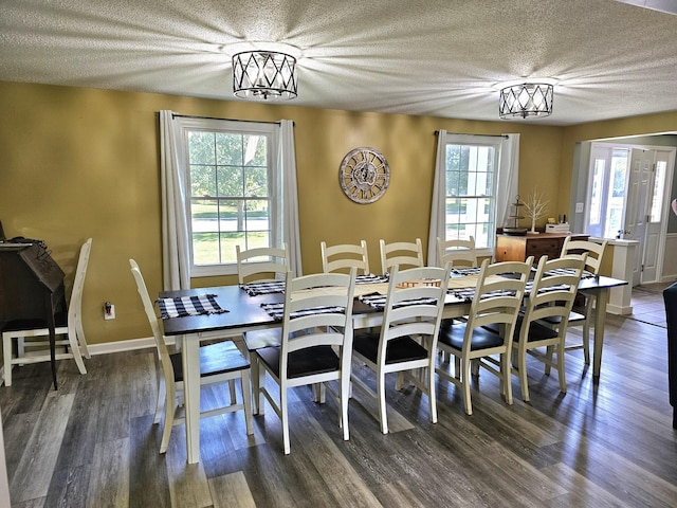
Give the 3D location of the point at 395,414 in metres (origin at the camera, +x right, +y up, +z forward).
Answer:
(0.39, -1.09, 2.99)

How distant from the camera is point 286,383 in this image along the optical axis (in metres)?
2.51

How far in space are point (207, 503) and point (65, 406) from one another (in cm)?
158

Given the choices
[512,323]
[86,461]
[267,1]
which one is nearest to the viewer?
[267,1]

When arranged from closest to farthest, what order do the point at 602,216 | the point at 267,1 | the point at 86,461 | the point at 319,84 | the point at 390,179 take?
the point at 267,1, the point at 86,461, the point at 319,84, the point at 390,179, the point at 602,216

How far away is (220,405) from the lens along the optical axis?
122 inches

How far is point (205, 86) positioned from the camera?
3.75 m

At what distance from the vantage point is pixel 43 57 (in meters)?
2.92

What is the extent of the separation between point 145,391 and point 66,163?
211 cm

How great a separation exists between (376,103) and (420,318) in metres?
2.35

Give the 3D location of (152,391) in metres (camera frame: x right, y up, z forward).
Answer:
(-1.40, -1.03, 3.31)

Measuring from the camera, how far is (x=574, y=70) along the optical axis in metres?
3.17

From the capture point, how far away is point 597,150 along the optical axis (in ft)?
20.9

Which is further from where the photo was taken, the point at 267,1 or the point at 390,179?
the point at 390,179

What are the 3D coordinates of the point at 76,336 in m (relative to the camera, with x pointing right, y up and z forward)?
(-2.29, -0.72, 3.84)

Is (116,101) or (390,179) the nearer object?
(116,101)

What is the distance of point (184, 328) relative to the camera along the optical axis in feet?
7.45

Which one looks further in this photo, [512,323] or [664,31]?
[512,323]

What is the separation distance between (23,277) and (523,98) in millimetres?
4073

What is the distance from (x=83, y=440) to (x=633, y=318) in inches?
225

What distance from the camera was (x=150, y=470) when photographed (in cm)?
238

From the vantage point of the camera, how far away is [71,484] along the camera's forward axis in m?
2.26

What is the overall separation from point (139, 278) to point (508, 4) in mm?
2258
